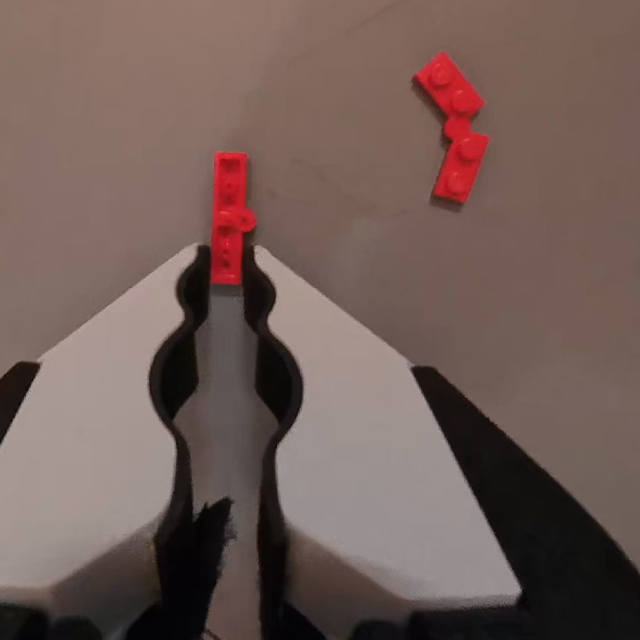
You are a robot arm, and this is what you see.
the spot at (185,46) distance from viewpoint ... 14.0 centimeters
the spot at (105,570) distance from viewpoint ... 6.3 centimeters
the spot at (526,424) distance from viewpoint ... 17.2 centimeters
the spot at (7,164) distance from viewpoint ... 14.1 centimeters
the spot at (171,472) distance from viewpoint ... 7.5 centimeters
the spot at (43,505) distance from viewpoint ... 6.8 centimeters
